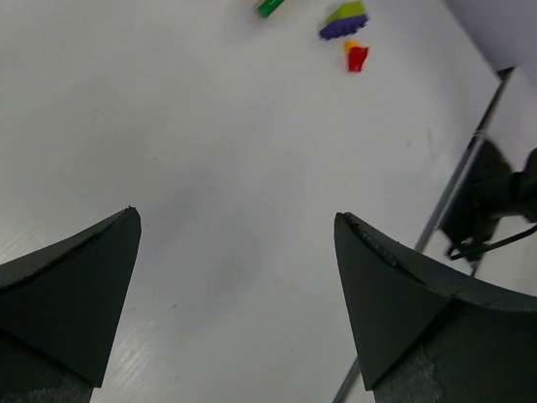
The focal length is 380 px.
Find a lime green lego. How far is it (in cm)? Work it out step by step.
Location: (350, 10)
Opposite edges: (329, 16), (364, 6)
Size in pixels = sqrt((364 - 329)^2 + (16 - 6)^2) = 36 px
True size: about 4.7 cm
Distance = focal length * true size / size in pixels = 380 * 4.7 / 36 = 49.6 cm
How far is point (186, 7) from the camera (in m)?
0.415
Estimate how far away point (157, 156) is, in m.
0.372
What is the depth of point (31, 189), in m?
0.319
